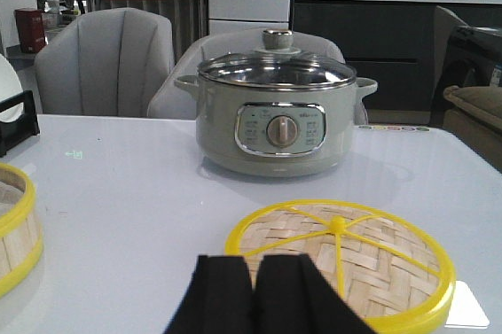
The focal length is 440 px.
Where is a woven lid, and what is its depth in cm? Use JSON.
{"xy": [350, 260], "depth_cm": 39.4}
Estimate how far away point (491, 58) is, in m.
1.724
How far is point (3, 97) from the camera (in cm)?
71.8
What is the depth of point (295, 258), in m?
0.119
